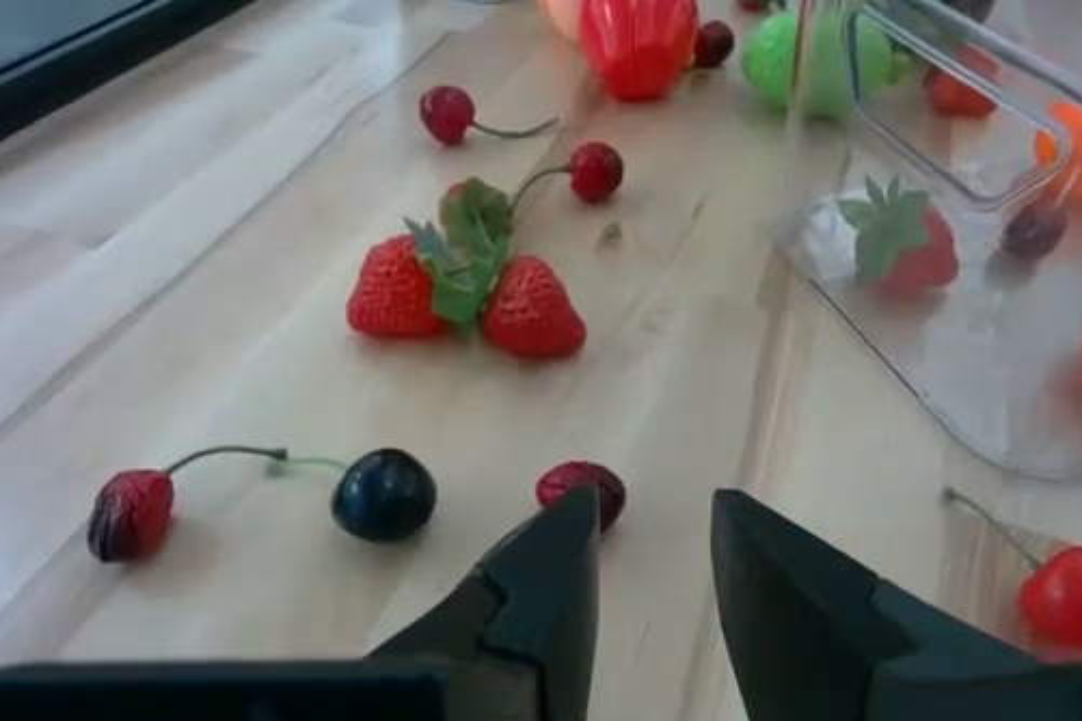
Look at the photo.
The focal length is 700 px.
The strawberry located at (532, 324): how wide?
A. 48 millimetres
B. 22 millimetres
C. 71 millimetres
D. 33 millimetres
D. 33 millimetres
Which one is closer to the lens, the strawberry located at (532, 324) or the dark cherry located at (387, 493), in this image?
A. the strawberry
B. the dark cherry
B. the dark cherry
In this image, is the dark cherry located at (387, 493) narrower than 35 millimetres?
A. Yes
B. No
A. Yes
What's the as-the-crow-flies distance from the dark cherry located at (387, 493) to the strawberry located at (532, 324)?
A. 68 millimetres
B. 149 millimetres
C. 31 millimetres
D. 14 millimetres
A. 68 millimetres
